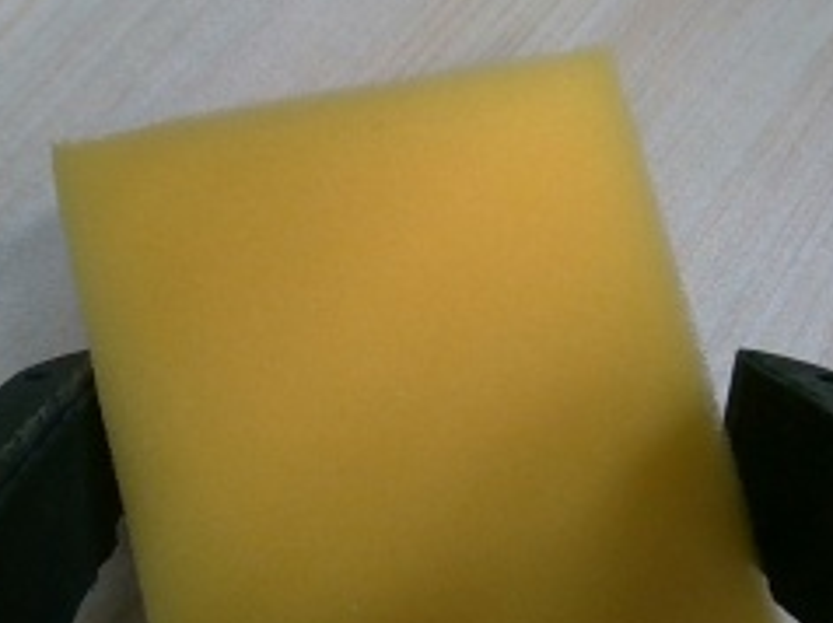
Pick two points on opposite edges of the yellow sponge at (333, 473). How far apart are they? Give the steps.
Physical size ≈ 6.2 cm
Opposite edges: (127, 517), (706, 394)
Size in the image = √((706 − 127)² + (517 − 394)²) = 592 px
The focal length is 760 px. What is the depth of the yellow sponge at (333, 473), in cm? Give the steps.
Distance = focal length × physical size / size in the image = 760 × 6.2 / 592 = 8.0 cm
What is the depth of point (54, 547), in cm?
7.4
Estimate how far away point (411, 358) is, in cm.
7.8
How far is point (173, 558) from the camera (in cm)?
7.5
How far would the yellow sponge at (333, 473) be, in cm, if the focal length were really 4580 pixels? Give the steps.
Distance = focal length × physical size / size in the image = 4580 × 6.2 / 592 = 48.0 cm
